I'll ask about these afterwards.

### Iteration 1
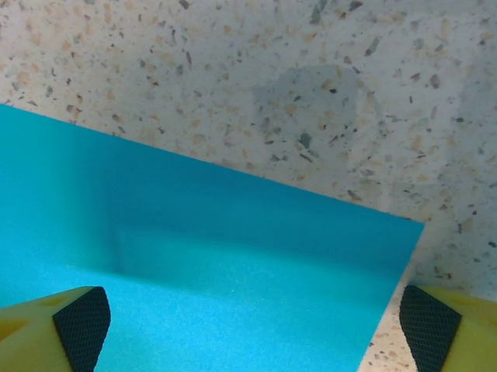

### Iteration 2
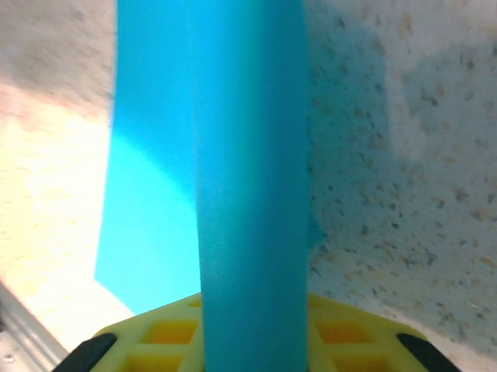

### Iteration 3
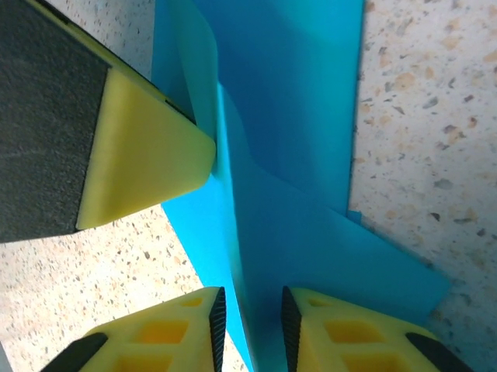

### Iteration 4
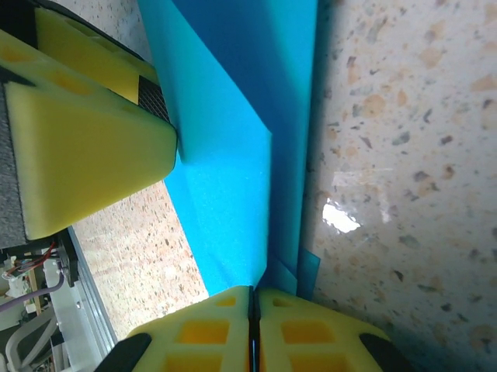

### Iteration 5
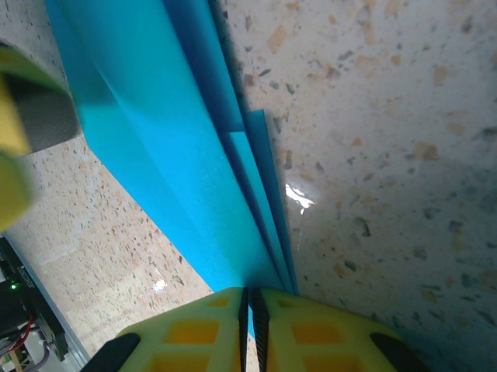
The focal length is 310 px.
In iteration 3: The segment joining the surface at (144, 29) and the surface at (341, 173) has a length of 117 millimeters.
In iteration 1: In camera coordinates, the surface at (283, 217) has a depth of 92 millimeters.
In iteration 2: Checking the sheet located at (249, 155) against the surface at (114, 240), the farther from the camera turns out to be the surface at (114, 240).
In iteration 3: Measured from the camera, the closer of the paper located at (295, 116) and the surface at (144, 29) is the paper located at (295, 116).
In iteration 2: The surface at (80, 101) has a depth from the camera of 155 millimeters.
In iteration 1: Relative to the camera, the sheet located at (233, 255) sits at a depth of 98 millimeters.
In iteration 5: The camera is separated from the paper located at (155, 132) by 95 millimeters.
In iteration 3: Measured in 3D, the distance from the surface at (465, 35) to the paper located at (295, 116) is 47 millimeters.
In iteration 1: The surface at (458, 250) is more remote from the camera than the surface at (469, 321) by 20 millimeters.
